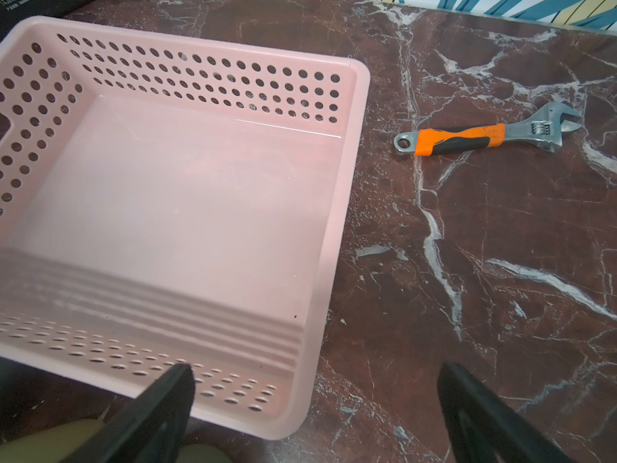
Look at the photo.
The wrench at (471, 138) — how far ahead of the fingertips along the approach axis? Roughly is fine. -> about 22 centimetres
Give the horizontal offset in the image from the fingertips to the wrench at (471, 138). Roughly is fine. -> right 16 centimetres
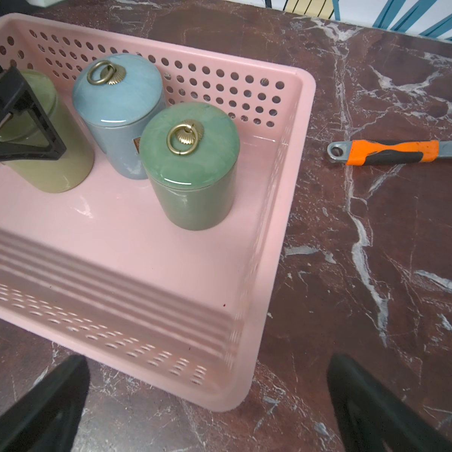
The blue canister at (121, 118) — how far ahead of the fingertips along the approach axis? Roughly is fine. -> about 16 centimetres
Give the horizontal offset in the image from the fingertips to the olive canister at (70, 160). Roughly is fine. -> left 14 centimetres
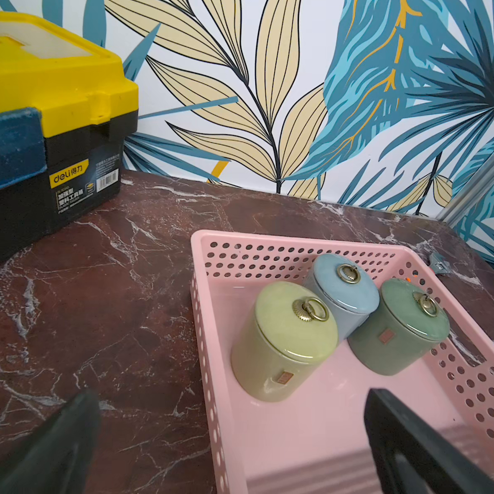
The pink basket at (342, 431) — how far ahead of the fingertips along the approach axis? Roughly is fine. -> about 11 centimetres
Give the horizontal offset in the image from the fingertips to the pink basket at (342, 431). Roughly is fine. -> right 11 centimetres
